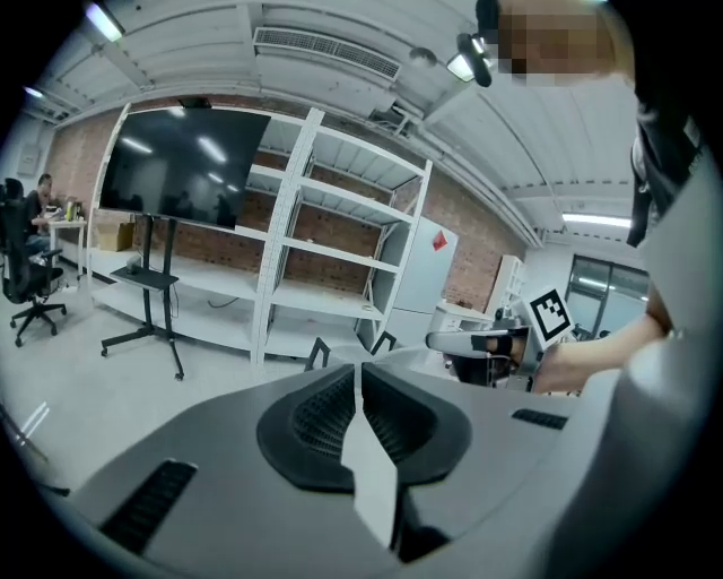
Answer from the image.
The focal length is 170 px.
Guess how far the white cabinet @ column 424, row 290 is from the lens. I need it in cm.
155.4 cm.
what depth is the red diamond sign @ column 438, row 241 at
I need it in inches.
58.2 in.
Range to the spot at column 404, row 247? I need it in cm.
133.4 cm.
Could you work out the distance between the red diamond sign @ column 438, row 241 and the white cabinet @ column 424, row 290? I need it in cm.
47.7 cm.
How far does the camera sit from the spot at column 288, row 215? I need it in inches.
40.5 in.
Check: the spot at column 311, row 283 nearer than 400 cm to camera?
Yes.
